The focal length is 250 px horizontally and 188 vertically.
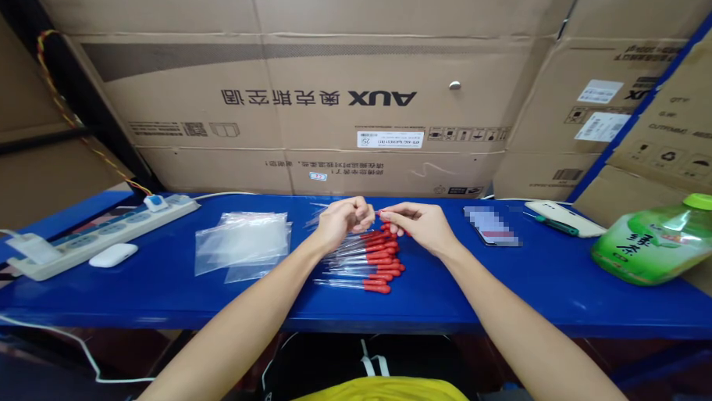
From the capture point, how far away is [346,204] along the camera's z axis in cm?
41.3

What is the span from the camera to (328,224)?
0.387 m

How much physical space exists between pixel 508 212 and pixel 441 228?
31.6 centimetres

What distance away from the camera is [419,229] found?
1.286 feet

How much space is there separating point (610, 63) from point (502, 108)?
0.659 ft

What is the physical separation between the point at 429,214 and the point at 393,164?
0.245 meters

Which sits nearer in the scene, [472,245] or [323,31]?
[323,31]

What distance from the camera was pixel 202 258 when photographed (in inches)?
18.01

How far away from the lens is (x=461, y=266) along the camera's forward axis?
1.187ft

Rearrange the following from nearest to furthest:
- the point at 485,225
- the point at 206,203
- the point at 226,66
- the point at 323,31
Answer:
the point at 323,31 < the point at 226,66 < the point at 485,225 < the point at 206,203

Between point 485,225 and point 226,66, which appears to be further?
point 485,225

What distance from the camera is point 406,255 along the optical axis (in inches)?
18.45

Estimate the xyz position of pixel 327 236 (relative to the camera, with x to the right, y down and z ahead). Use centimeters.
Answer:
(-4.3, 7.2, 38.3)

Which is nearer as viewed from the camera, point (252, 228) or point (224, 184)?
point (252, 228)

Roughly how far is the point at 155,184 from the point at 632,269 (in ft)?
3.440

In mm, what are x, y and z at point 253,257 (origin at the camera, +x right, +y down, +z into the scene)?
(-180, 132, 449)

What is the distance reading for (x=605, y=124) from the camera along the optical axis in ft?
1.730

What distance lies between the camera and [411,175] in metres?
0.619

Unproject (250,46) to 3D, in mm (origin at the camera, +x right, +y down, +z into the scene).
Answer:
(-183, -354, 422)

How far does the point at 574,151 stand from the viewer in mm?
582

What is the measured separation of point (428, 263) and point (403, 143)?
333 millimetres

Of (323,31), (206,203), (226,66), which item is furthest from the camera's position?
(206,203)

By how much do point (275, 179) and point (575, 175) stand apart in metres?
0.779
